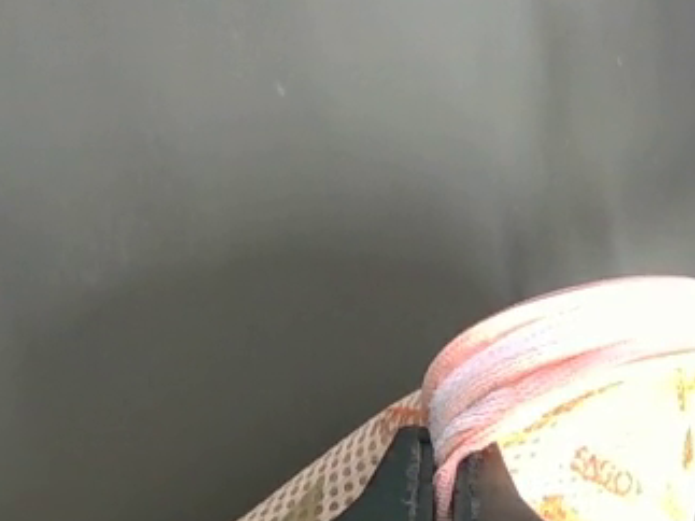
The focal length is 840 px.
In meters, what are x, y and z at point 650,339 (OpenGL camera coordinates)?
(0.059, -0.015, -0.157)

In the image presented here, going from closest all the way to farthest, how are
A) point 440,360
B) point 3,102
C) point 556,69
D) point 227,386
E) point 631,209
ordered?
point 440,360 < point 3,102 < point 227,386 < point 556,69 < point 631,209

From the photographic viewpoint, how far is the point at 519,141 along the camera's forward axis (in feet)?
0.84

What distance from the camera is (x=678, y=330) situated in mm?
162

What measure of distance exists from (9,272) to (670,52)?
23.6 centimetres

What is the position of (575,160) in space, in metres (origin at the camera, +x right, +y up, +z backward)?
(0.075, 0.033, -0.273)

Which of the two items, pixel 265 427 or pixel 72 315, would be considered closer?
pixel 72 315

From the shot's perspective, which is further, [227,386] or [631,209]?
[631,209]

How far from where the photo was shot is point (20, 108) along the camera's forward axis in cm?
17.3

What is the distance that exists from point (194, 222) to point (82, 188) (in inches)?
1.00

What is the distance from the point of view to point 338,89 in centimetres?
21.7

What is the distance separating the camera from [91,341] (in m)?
0.18

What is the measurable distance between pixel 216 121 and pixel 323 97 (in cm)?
3.0

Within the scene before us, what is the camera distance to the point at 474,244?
24.6 cm

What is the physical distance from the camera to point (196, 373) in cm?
19.6

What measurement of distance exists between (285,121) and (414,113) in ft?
0.14

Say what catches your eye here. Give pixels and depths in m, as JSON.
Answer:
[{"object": "laundry bag", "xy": [601, 451], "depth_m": 0.155}]

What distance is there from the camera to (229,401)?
20.1 cm
